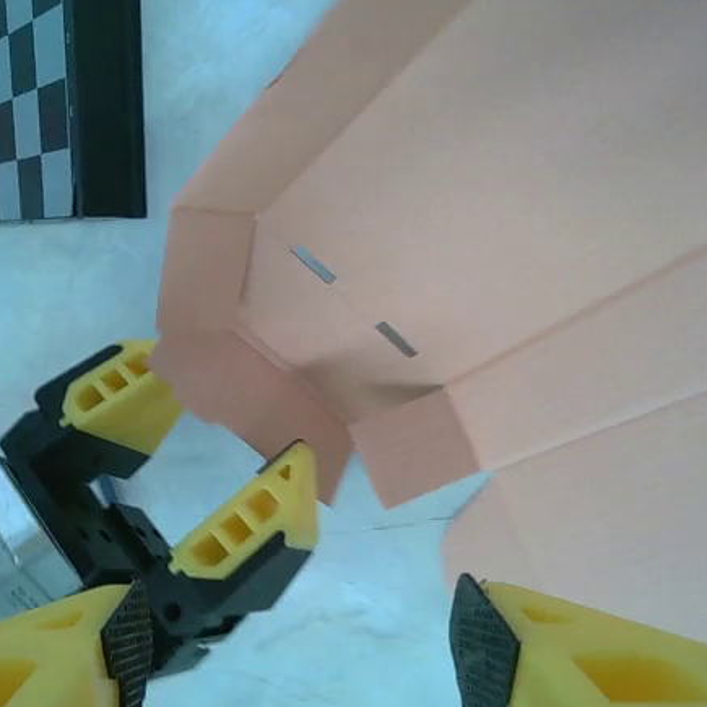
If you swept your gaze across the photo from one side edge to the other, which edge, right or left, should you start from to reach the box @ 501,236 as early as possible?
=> Right.
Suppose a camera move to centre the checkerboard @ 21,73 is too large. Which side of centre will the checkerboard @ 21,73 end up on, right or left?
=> Right.
